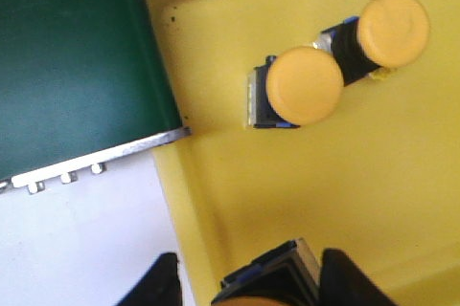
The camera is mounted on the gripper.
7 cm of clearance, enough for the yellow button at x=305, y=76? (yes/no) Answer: Yes.
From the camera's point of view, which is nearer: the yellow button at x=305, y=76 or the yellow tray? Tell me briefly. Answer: The yellow button is closer.
